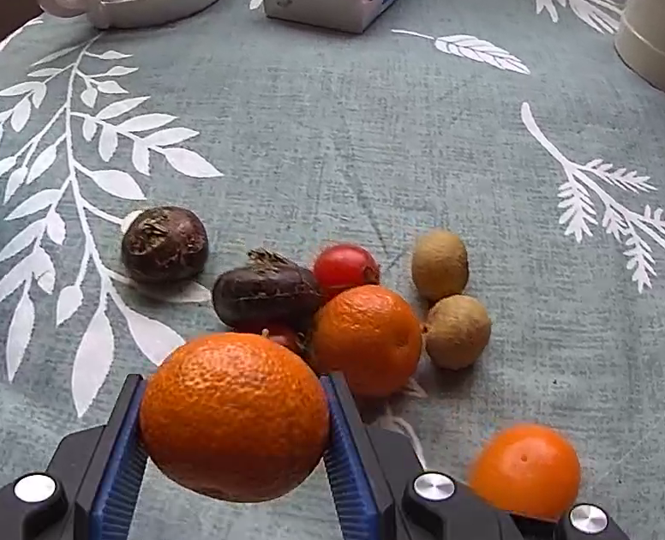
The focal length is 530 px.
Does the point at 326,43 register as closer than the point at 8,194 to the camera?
No

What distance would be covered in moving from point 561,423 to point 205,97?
277 mm

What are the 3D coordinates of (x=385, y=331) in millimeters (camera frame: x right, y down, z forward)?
(18, 21, 178)

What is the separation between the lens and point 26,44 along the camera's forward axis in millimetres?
402

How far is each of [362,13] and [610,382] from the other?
12.16 inches

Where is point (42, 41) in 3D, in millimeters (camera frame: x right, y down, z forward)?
(-265, -217, 407)

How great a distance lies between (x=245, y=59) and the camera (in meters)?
0.347

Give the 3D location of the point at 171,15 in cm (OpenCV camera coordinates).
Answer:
(-13.8, -23.2, 42.2)

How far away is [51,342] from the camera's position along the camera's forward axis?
0.209 meters

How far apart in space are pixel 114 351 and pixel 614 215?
0.253 meters

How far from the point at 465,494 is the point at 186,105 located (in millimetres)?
300

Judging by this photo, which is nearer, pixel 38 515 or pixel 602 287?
pixel 38 515

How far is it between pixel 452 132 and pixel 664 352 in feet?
0.551

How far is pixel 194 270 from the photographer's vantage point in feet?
0.743

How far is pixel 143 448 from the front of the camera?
0.102 m

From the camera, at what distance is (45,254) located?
242 millimetres

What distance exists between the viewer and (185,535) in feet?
0.517

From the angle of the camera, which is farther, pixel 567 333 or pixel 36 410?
pixel 567 333

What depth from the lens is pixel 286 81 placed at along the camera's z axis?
0.327 metres

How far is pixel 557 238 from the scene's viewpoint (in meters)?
0.245

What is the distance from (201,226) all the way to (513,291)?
14.4 centimetres

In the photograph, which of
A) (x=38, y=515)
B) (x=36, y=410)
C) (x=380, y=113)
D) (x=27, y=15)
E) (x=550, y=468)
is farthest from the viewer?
(x=27, y=15)

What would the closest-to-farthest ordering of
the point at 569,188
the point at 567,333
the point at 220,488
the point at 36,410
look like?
the point at 220,488
the point at 36,410
the point at 567,333
the point at 569,188
